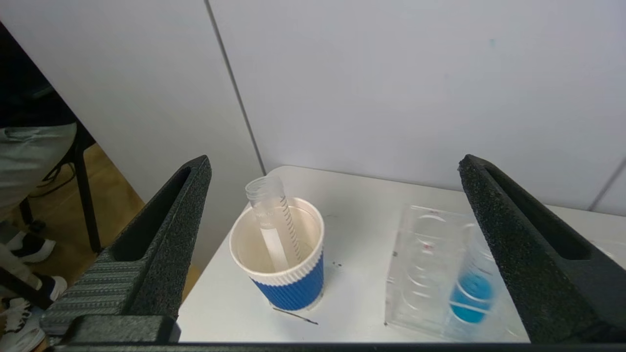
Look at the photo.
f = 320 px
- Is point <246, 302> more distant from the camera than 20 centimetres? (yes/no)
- yes
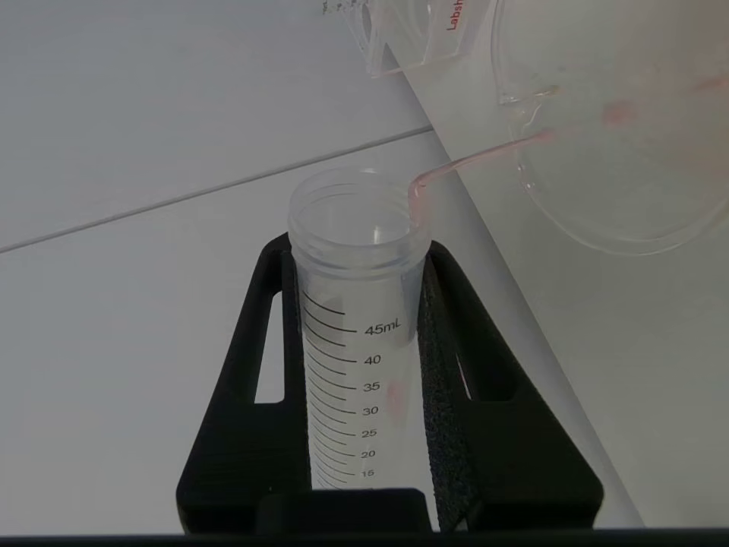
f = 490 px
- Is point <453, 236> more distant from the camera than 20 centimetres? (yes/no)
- yes
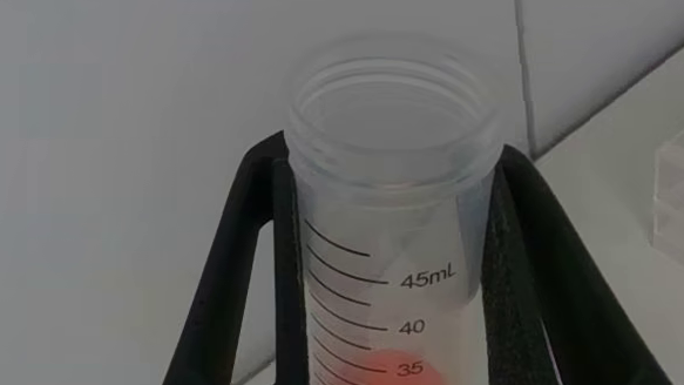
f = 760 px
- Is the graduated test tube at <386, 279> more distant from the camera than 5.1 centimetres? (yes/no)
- yes
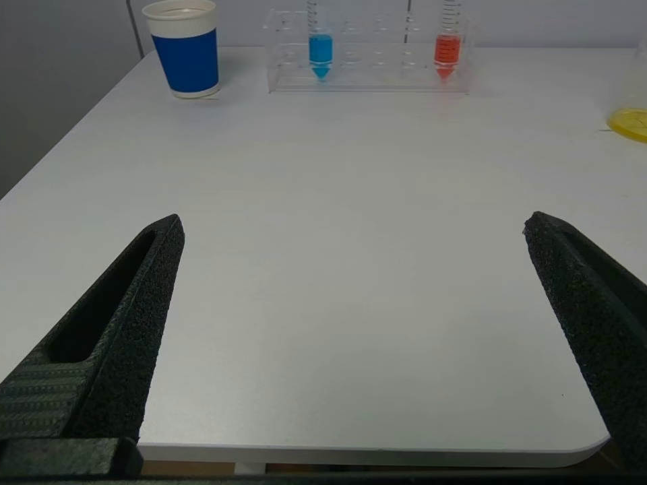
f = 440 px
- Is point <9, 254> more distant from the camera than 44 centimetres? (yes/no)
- no
